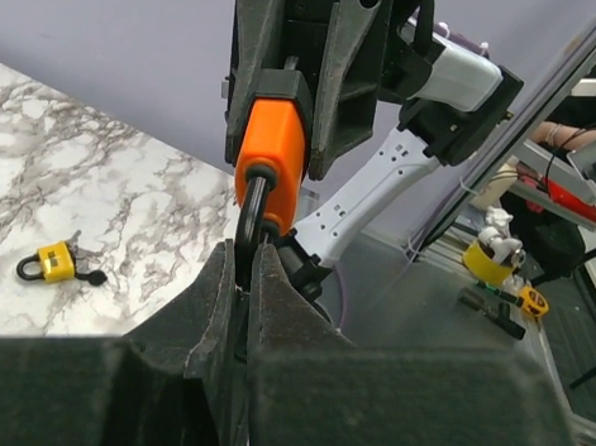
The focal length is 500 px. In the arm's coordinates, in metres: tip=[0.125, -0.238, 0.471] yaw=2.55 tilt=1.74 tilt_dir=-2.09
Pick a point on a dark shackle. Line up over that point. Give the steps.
Dark shackle: at (256, 215)
Going straight down, the gripper lands: below the picture
Error right in the picture ≈ -0.001 m
Error up in the picture ≈ 0.007 m
Picture right, in the arm's axes = (cos(yaw), sin(yaw)) = (cos(2.55), sin(2.55)) = (-0.830, 0.558)
Picture up, in the arm's axes = (-sin(yaw), cos(yaw)) = (-0.558, -0.830)
Move = error right · picture right + error up · picture up = -0.001 · (-0.830, 0.558) + 0.007 · (-0.558, -0.830) = (-0.003, -0.006) m
Goal = tip + move = (0.125, -0.238) + (-0.003, -0.006) = (0.122, -0.244) m
Distance to move = √((-0.003)² + (-0.006)²) = 0.007 m
Lined up before the move (within 0.02 m)? 0.007 < 0.02, so yes
